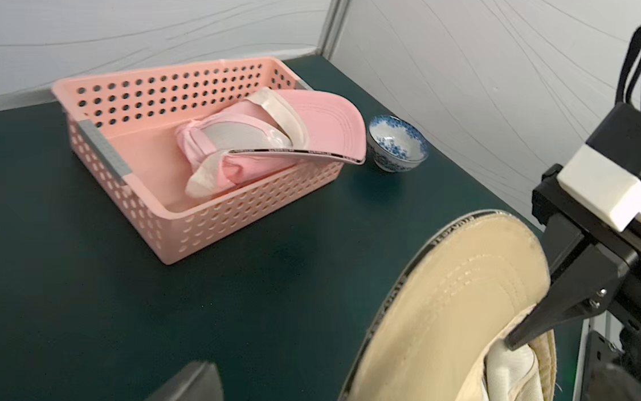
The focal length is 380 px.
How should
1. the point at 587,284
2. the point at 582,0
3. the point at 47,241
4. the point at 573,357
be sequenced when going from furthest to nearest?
the point at 582,0, the point at 573,357, the point at 47,241, the point at 587,284

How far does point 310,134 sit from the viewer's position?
20.81 inches

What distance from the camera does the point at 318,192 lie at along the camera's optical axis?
577 mm

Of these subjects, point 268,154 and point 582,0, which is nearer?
point 268,154

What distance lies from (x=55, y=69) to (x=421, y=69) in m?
0.599

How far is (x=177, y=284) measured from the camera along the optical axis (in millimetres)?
431

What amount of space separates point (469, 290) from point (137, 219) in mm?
378

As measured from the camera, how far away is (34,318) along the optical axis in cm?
38.2

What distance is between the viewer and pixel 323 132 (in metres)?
0.525

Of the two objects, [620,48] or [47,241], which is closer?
[47,241]

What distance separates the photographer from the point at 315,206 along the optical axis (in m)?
0.559

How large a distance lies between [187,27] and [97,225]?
338mm

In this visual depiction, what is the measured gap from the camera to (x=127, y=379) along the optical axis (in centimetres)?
36.7

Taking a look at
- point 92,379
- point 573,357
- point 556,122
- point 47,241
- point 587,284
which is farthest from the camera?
point 556,122

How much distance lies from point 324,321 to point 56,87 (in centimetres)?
35.4

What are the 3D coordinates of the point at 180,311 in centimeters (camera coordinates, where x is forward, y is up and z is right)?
(41.4, -9.7, -12.7)

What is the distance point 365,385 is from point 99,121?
0.493 meters

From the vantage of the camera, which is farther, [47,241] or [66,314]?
[47,241]

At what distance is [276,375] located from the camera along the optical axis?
39.6 centimetres

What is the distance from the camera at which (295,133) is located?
534mm

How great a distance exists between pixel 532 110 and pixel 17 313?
0.745 m

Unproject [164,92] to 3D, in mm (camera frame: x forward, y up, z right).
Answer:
(541, 133, -193)

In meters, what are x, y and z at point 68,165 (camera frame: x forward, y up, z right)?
(0.491, 0.040, -0.269)
